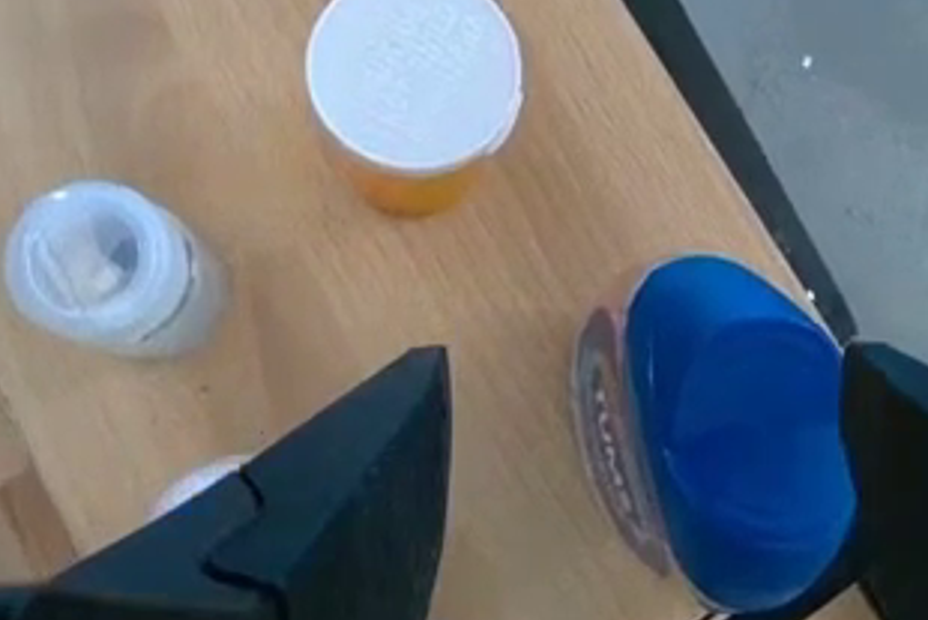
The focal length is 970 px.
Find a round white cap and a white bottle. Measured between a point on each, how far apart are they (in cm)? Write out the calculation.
Round white cap: at (414, 64), depth ≈ 20.5 cm
White bottle: at (115, 280), depth ≈ 19.3 cm
Offset across the image ≈ 7.4 cm
Depth offset = 20.5 - 19.3 = 1.2 cm
Distance = √(offset across the image² + depth offset²) = √(7.4² + 1.2²) = 7.5 cm
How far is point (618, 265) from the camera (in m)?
0.272
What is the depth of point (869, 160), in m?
1.393
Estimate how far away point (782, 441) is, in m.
0.175
